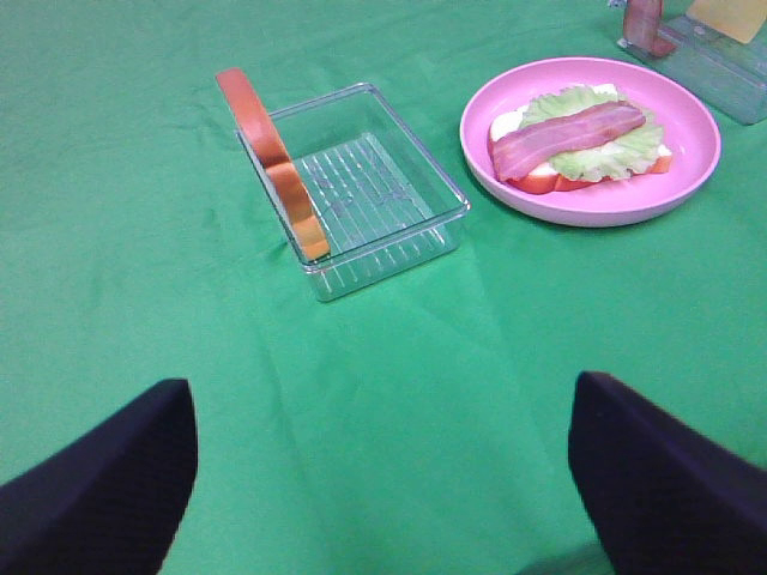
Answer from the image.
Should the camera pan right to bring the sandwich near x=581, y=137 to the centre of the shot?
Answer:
Yes.
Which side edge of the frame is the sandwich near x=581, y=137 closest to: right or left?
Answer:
Right.
